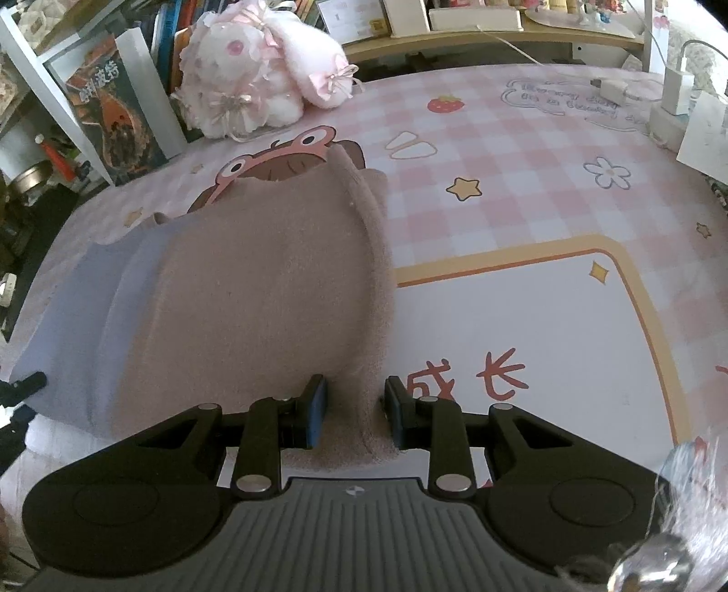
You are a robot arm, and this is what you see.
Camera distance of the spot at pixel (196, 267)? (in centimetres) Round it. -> Approximately 21cm.
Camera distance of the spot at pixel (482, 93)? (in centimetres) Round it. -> Approximately 29cm.
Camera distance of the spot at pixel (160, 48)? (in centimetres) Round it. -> Approximately 36cm.
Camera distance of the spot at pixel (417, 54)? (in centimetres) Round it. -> Approximately 50cm.
